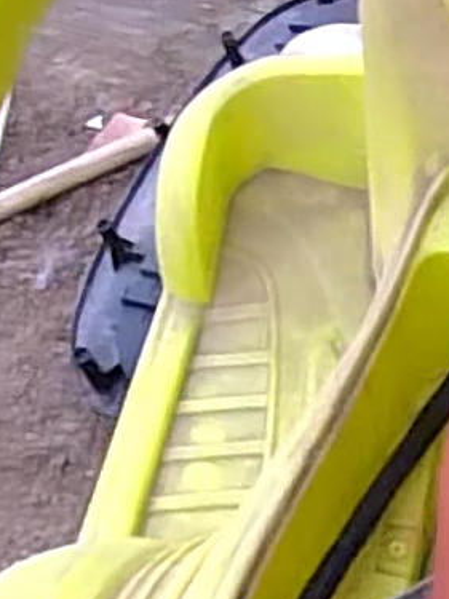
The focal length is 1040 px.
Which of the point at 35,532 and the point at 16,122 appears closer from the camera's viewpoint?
the point at 35,532

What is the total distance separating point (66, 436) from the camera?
726 mm

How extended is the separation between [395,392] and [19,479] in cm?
33.2

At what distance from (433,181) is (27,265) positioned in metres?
0.434

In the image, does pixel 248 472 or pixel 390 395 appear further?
pixel 248 472

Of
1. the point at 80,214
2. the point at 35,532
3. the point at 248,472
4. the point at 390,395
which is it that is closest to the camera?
the point at 390,395

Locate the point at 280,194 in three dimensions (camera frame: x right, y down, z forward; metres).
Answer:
(0.035, -0.066, 0.648)

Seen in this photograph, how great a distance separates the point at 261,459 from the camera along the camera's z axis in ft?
1.997

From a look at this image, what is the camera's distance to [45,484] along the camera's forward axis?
0.710 metres

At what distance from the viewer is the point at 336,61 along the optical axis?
0.587m

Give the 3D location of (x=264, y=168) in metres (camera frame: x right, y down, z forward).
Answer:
(0.025, -0.082, 0.645)

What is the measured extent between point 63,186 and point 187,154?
24.3 centimetres

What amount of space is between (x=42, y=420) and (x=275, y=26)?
1.185ft

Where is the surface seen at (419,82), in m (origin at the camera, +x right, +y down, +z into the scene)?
(0.083, -0.093, 0.432)

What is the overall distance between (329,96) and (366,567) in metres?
0.264

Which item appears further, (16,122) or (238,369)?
(16,122)

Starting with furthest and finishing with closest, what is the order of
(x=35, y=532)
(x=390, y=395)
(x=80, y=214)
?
(x=80, y=214) → (x=35, y=532) → (x=390, y=395)

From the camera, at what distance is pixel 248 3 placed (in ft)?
3.085

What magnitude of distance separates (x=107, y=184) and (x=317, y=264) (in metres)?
0.262

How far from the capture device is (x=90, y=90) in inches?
36.07

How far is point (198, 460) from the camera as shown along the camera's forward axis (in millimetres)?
613

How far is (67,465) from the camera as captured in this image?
71.7 cm

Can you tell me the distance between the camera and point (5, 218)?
828 mm
